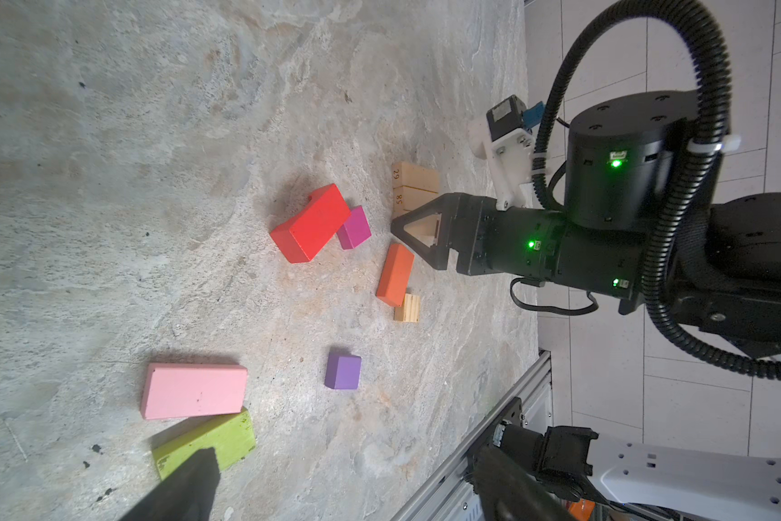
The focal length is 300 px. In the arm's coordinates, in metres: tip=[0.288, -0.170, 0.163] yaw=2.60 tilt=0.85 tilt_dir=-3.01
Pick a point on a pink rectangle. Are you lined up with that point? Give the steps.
Pink rectangle: pixel (186, 389)
Where the gripper would land if lowered straight down: (201, 379)
Offset right in the image ~ -0.009 m
Offset up in the image ~ -0.005 m
Image right, in the arm's axes = (cos(yaw), sin(yaw)) = (cos(2.60), sin(2.60)) = (-0.857, 0.516)
Image up, in the arm's axes = (-sin(yaw), cos(yaw)) = (-0.516, -0.857)
Move = offset right * image right + offset up * image up = -0.009 * (-0.857, 0.516) + (-0.005) * (-0.516, -0.857) = (0.010, 0.000) m
Goal = tip + move = (0.288, -0.170) + (0.010, 0.000) = (0.298, -0.170) m
Length of the move = sqrt(0.010**2 + 0.000**2) = 0.010 m
Lined up (within 0.02 m)? 0.010 < 0.02, so yes
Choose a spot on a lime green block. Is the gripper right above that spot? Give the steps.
Lime green block: pixel (228, 431)
Where the gripper would land if lowered straight down: (201, 379)
Offset right in the image ~ 0.018 m
Offset up in the image ~ -0.037 m
Image right, in the arm's axes = (cos(yaw), sin(yaw)) = (cos(2.60), sin(2.60)) = (-0.857, 0.516)
Image up, in the arm's axes = (-sin(yaw), cos(yaw)) = (-0.516, -0.857)
Move = offset right * image right + offset up * image up = 0.018 * (-0.857, 0.516) + (-0.037) * (-0.516, -0.857) = (0.004, 0.041) m
Goal = tip + move = (0.288, -0.170) + (0.004, 0.041) = (0.292, -0.129) m
Length of the move = sqrt(0.004**2 + 0.041**2) = 0.041 m
Lined up (within 0.02 m)? 0.041 >= 0.02, so no
